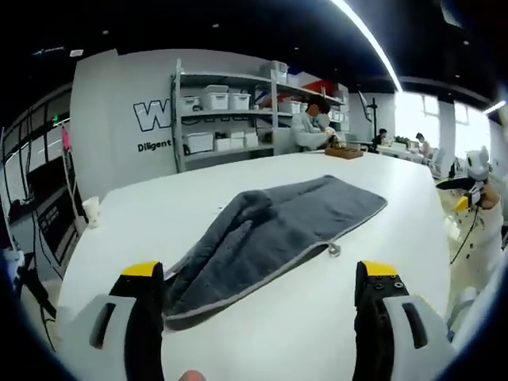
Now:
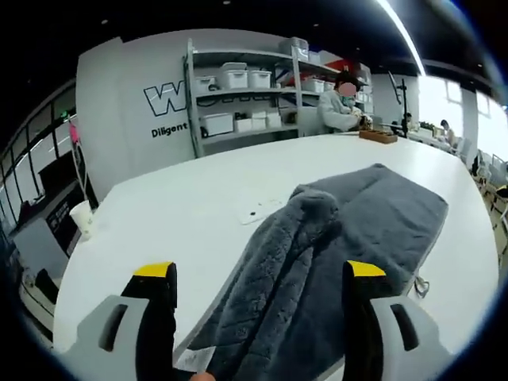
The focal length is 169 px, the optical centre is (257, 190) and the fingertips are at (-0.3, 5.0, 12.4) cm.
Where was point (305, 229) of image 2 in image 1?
[246, 210]
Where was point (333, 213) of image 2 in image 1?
[266, 201]
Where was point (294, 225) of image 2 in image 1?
[238, 207]
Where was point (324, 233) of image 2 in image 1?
[260, 213]
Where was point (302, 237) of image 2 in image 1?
[243, 214]
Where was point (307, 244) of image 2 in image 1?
[246, 218]
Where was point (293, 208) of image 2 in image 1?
[239, 197]
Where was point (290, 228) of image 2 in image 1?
[235, 209]
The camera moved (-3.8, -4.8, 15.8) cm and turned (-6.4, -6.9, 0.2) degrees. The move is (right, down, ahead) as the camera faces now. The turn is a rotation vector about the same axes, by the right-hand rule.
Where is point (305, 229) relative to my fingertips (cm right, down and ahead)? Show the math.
In image 1: (246, 210)
Lens distortion: small
With the camera's turn undone = (246, 210) rotated by (6.4, 6.9, -0.2) degrees = (266, 191)
Parallax in x = 266 - 305 = -39 px
Pixels from centre = 266 - 257 = 9 px
Depth = (focal length * move right - pixels from centre * move ahead) / parallax = (169 * (-3.8) - 9 * 15.8) / (-39) = (-642.2 - 142.2) / (-39) = -784.4 / (-39) = 20.1 cm
Right of the camera: about 6.1 cm
Down from the camera: about 4.9 cm
Offset = (right, down, depth) - fingertips = (6.1, 4.9, 20.1) - (-0.3, 5.0, 12.4) = (6.4, -0.1, 7.7) cm
Between the fingers? no
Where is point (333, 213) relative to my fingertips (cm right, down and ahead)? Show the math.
In image 1: (266, 201)
Lens distortion: too large to triangulate
Estimated depth: about 21.2 cm
Right of the camera: about 10.5 cm
Down from the camera: about 3.1 cm
Offset = (right, down, depth) - fingertips = (10.5, 3.1, 21.2) - (-0.3, 5.0, 12.4) = (10.8, -1.9, 8.8) cm
Between the fingers? no
